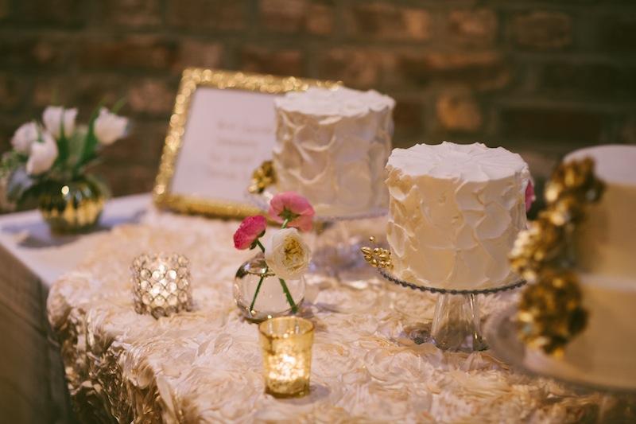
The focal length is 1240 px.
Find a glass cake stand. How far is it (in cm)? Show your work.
Pixel: (452, 316)
Edge pixels: (378, 270), (479, 324)
Size in the image = √((479 - 378)² + (324 - 270)²) = 115 px
True size ≈ 13.8 cm
Depth = focal length · true size / size in the image = 1240 · 13.8 / 115 = 148.8 cm
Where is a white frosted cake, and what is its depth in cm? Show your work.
Pixel: (455, 213)
Edge pixels: (442, 286), (467, 145)
Size in the image = √((467 - 442)² + (286 - 145)²) = 143 px
True size ≈ 16.2 cm
Depth = focal length · true size / size in the image = 1240 · 16.2 / 143 = 140.5 cm
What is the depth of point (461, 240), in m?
1.389
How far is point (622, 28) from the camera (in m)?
2.101
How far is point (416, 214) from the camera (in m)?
1.404
